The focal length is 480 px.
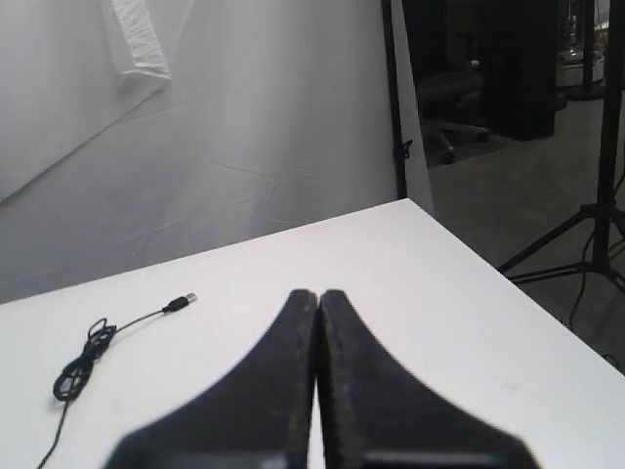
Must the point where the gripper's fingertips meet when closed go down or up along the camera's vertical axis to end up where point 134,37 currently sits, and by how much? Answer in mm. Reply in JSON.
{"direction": "up", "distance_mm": 339}

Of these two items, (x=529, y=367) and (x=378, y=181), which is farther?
(x=378, y=181)

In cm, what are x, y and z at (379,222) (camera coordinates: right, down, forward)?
(9.3, 1.0, 66.2)

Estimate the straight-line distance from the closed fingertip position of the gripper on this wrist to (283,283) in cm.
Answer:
44.0

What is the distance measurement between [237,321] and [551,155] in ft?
7.929

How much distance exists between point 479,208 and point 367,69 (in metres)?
1.273

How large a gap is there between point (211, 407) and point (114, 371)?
0.455m

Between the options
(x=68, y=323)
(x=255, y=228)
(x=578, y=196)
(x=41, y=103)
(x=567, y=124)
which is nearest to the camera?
(x=68, y=323)

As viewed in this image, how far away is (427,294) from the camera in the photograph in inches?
19.32

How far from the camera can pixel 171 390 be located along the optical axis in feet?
1.402

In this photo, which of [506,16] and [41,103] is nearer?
[41,103]

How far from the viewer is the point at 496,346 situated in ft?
1.335

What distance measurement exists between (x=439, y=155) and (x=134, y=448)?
9.449 feet

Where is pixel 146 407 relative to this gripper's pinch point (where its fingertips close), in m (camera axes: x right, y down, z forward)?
(-0.142, 0.131, 0.294)

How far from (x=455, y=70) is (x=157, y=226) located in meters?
2.258

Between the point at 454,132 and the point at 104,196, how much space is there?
7.911 feet

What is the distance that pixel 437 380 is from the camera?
0.385 metres

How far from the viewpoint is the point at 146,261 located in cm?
96.8

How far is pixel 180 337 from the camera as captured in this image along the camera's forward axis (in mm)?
496

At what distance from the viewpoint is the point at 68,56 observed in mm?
812

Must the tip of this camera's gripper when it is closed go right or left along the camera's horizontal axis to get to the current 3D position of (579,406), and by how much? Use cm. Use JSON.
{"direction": "right", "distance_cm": 18.6}

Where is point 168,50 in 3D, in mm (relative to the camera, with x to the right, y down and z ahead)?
(-255, -292, 862)

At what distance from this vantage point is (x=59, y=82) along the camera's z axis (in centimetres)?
81.9

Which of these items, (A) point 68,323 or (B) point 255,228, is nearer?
(A) point 68,323

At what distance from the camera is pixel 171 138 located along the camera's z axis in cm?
91.1

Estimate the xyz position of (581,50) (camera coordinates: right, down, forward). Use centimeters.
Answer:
(176.1, -107.2, 317.1)

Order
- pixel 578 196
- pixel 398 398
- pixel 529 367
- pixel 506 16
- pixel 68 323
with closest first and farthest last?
pixel 398 398
pixel 529 367
pixel 68 323
pixel 578 196
pixel 506 16
